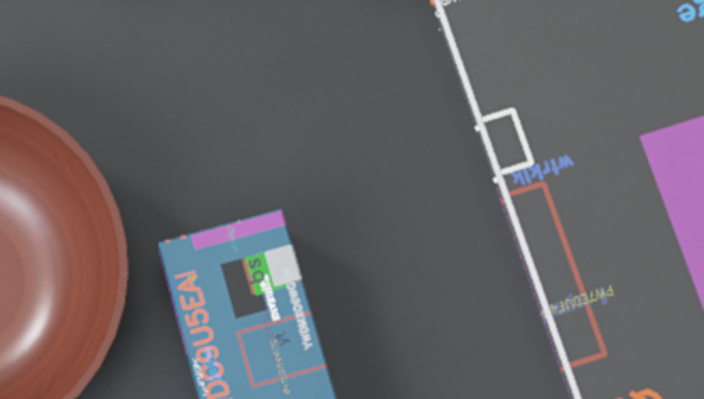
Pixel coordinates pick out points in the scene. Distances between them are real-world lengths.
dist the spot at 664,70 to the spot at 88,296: 0.242 meters
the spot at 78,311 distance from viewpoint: 0.665 meters
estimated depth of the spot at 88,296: 0.663 meters
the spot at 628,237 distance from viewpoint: 0.687 meters
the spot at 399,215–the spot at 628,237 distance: 0.089 meters
